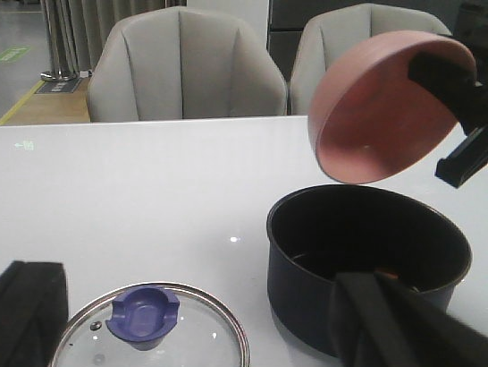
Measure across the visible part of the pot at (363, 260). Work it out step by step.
Actual span ~ 17.9 cm
Edges: (268, 295), (445, 217)
Apparent span = sqrt((445 - 268)**2 + (295 - 217)**2) = 193 px
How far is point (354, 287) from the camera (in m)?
0.094
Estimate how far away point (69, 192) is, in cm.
64.6
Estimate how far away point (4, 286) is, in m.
0.088
